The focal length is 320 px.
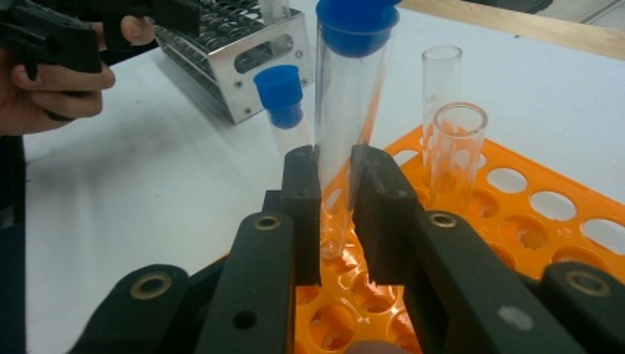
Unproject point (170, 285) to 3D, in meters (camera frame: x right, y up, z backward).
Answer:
(-0.026, -0.020, -0.058)

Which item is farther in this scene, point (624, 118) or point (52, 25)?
point (624, 118)

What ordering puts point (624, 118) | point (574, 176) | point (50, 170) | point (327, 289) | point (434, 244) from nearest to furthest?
point (434, 244)
point (327, 289)
point (574, 176)
point (624, 118)
point (50, 170)

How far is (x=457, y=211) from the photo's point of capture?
0.408 feet

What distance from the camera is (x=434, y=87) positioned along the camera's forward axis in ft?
0.432

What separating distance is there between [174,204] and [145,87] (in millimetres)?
230

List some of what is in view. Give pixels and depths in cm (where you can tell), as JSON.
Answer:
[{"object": "orange rack", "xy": [546, 205], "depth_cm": 16.6}, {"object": "blue cap", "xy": [355, 31]}, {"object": "metal rack", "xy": [243, 59], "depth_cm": 29.3}]

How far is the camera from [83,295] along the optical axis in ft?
0.705

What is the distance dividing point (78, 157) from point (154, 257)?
185 mm

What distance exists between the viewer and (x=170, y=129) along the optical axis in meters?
0.337

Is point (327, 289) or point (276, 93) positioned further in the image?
point (327, 289)

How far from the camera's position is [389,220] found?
0.078 m

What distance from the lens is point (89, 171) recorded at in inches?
12.27

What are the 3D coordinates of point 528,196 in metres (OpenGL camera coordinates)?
(0.102, -0.010, -0.151)

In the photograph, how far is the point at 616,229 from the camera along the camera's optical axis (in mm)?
153

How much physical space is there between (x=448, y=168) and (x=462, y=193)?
15 millimetres

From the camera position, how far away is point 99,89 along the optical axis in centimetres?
25.3

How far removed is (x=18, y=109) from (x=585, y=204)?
0.371 m
